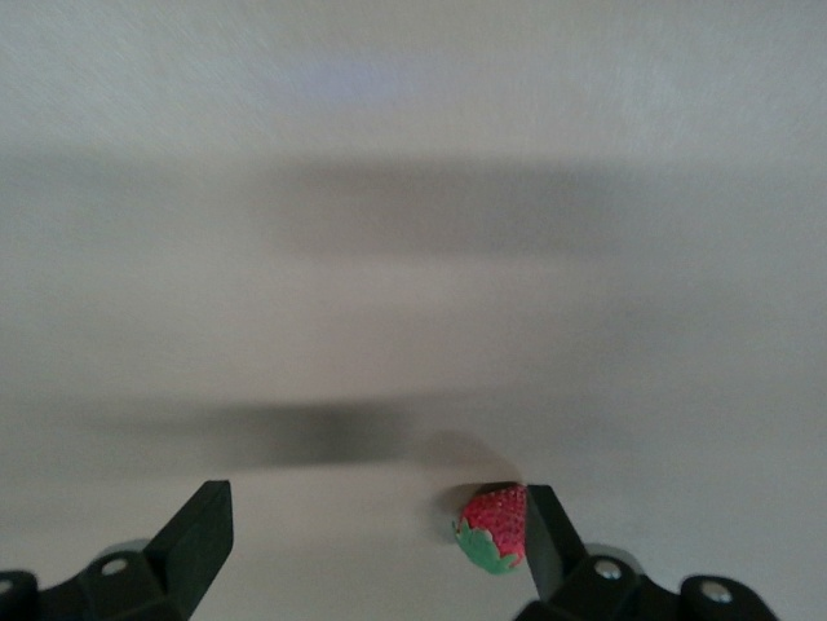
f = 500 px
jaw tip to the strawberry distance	2.4 inches
